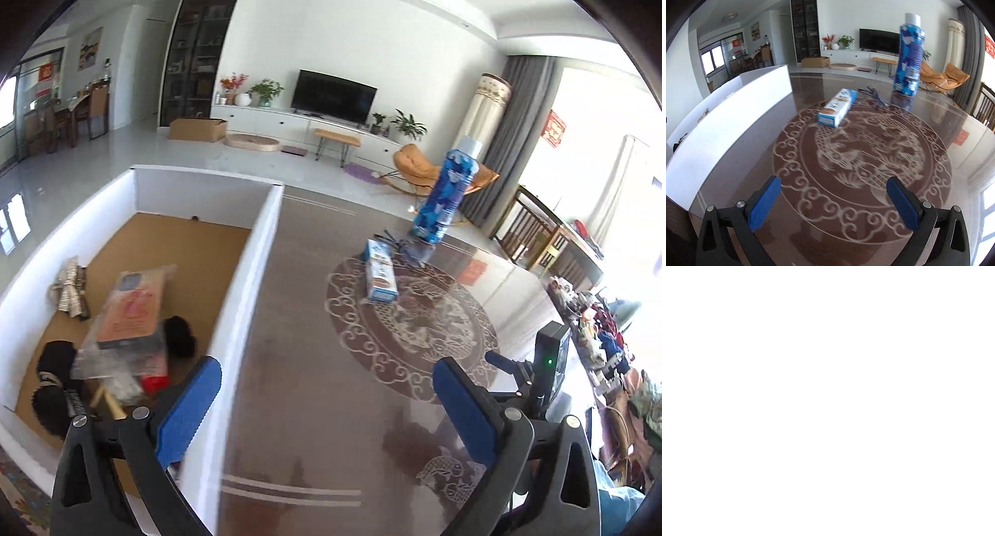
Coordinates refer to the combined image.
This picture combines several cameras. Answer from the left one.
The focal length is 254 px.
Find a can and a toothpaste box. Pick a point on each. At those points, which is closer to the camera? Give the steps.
Can: pixel (445, 194), depth ≈ 53.1 cm
Toothpaste box: pixel (379, 275), depth ≈ 42.2 cm
Comparison: 42.2 < 53.1
Closer to the camera: toothpaste box
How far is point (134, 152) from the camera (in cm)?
186.7
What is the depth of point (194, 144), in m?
2.173
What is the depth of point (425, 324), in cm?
39.9
